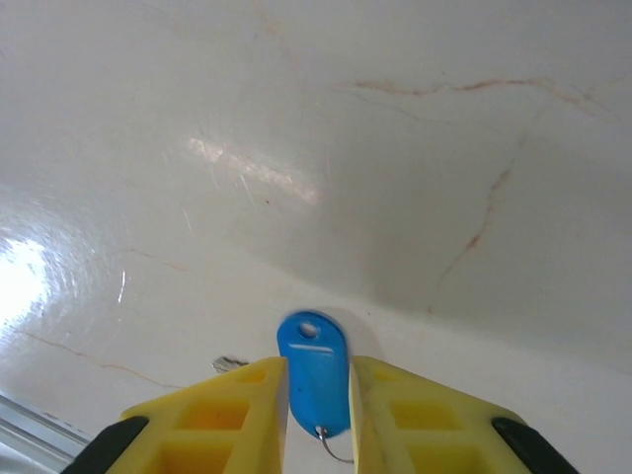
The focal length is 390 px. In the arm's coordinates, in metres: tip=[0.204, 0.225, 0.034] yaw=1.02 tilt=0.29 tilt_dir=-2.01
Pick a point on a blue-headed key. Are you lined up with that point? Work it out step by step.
Blue-headed key: at (314, 370)
Where the gripper would land: (341, 317)
Gap right in the picture ≈ -0.007 m
Gap up in the picture ≈ -0.021 m
Picture right, in the arm's axes = (cos(yaw), sin(yaw)) = (cos(1.02), sin(1.02)) = (0.523, 0.852)
Picture up, in the arm's axes = (-sin(yaw), cos(yaw)) = (-0.852, 0.523)
Move = gap right × picture right + gap up × picture up = -0.007 × (0.523, 0.852) + (-0.021) × (-0.852, 0.523) = (0.014, -0.017) m
New position = tip + move = (0.204, 0.225) + (0.014, -0.017) = (0.218, 0.208) m
Distance to move = √(0.014² + (-0.017)²) = 0.022 m
Lined up (within 0.02 m)? 0.022 ≥ 0.02, so no
